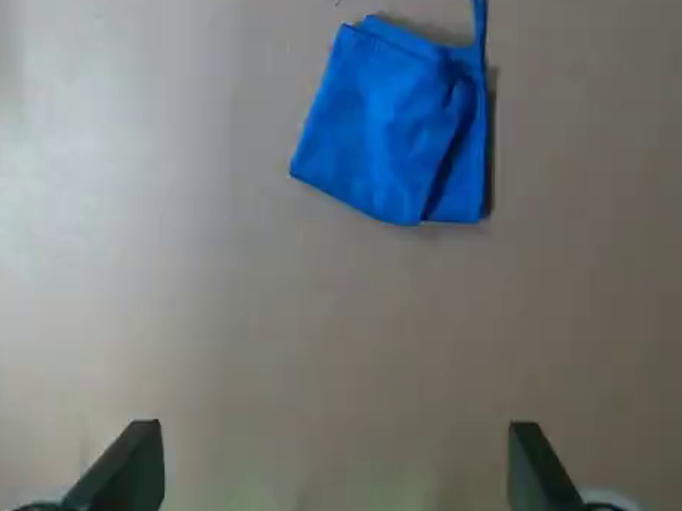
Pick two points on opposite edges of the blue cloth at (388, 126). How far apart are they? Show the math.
True size ≈ 15.7 cm
Endpoints: (388, 24), (388, 220)
Size in the image = 220 - 24 = 196 px
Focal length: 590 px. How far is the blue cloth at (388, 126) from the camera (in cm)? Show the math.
Depth = focal length · true size / size in the image = 590 · 15.7 / 196 = 47.3 cm
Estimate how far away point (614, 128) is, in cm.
48.1
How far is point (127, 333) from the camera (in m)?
0.556
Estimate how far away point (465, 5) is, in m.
0.461
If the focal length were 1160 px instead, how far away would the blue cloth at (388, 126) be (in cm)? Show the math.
Depth = focal length · true size / size in the image = 1160 · 15.7 / 196 = 92.9 cm
